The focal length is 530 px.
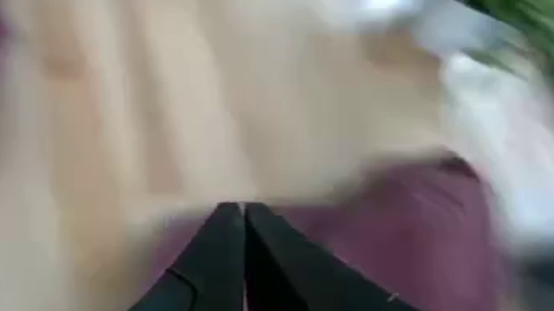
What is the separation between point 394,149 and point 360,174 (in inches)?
1.70

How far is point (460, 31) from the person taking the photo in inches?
18.46

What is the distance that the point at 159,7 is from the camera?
0.392 meters

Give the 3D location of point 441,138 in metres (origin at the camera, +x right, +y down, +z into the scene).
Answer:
(0.135, -0.015, 0.465)

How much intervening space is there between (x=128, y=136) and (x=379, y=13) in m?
0.273

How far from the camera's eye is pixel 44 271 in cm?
28.5

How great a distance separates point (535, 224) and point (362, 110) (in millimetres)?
176

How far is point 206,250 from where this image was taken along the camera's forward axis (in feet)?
0.263

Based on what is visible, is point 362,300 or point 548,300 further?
point 548,300

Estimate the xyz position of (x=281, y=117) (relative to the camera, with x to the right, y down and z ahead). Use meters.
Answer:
(0.001, -0.029, 0.400)

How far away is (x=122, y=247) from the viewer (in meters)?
0.310

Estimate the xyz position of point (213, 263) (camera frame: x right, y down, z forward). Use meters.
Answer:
(-0.009, 0.015, 0.076)

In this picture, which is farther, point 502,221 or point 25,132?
point 502,221

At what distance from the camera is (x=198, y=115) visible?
36.9 centimetres

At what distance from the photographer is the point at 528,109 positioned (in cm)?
53.3

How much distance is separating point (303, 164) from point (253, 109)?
0.055 m

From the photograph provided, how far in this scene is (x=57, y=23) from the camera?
34.8 centimetres

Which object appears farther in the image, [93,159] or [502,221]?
[502,221]

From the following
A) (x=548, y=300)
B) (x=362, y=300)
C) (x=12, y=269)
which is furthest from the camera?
(x=548, y=300)

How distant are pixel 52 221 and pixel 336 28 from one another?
11.34 inches

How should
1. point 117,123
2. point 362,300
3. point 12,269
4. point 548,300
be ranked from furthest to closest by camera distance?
point 548,300 → point 117,123 → point 12,269 → point 362,300

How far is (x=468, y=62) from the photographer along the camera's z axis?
50.9cm

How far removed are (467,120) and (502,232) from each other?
10.0 cm
